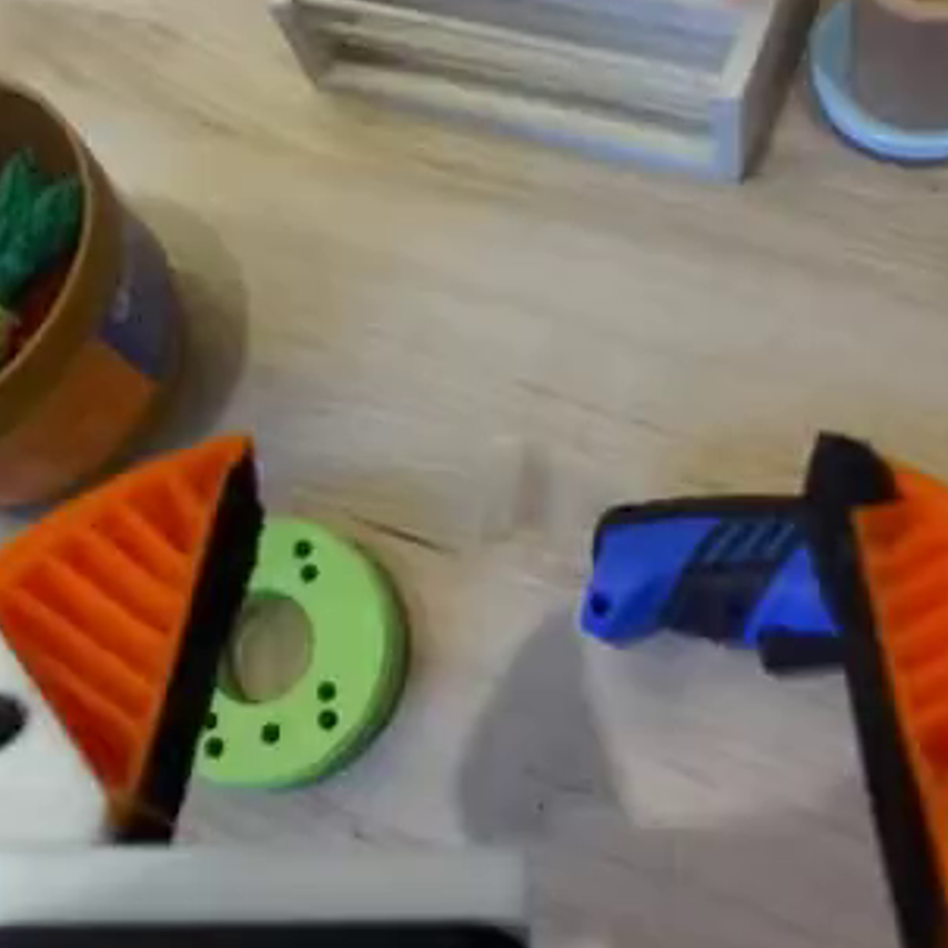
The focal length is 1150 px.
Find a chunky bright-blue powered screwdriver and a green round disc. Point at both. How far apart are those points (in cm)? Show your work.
Chunky bright-blue powered screwdriver: at (698, 560), depth ≈ 34.4 cm
Green round disc: at (280, 739), depth ≈ 36.5 cm
Difference in the image plane ≈ 14.2 cm
Depth difference = 36.5 − 34.4 = 2.1 cm
Distance = √(difference in the image plane² + depth difference²) = √(14.2² + 2.1²) = 14.4 cm
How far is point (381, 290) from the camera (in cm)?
43.9
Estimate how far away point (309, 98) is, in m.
0.479
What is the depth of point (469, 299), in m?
0.431
